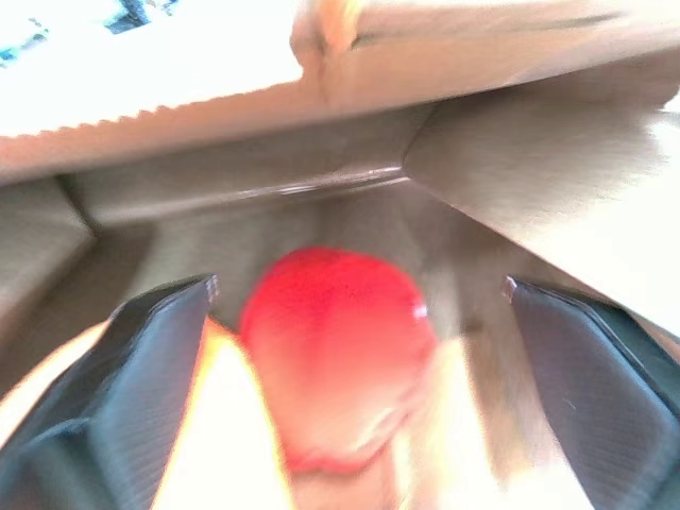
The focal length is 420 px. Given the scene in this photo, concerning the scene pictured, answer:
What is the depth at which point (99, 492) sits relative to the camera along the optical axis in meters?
0.06

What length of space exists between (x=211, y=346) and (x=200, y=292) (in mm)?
16

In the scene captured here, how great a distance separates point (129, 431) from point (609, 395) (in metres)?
0.08

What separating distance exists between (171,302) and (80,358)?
18 mm

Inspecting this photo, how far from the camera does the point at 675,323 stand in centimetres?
7.2

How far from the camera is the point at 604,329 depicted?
7.1 centimetres

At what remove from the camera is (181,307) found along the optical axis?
8.4 cm

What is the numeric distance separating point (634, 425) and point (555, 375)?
2.0 cm

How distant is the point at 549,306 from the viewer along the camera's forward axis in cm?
8.4

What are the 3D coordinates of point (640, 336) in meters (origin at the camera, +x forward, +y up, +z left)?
(0.068, -0.013, -0.050)

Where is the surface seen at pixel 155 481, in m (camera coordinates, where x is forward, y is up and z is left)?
(0.069, -0.038, 0.030)

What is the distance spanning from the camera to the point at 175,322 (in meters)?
0.08

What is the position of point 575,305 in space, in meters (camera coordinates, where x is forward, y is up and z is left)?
(0.077, -0.009, -0.045)

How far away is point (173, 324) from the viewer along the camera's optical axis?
80mm

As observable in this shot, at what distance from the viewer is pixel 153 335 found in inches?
2.82

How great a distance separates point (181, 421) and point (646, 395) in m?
0.08

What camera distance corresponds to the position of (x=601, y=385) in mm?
70

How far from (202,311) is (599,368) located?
79 millimetres
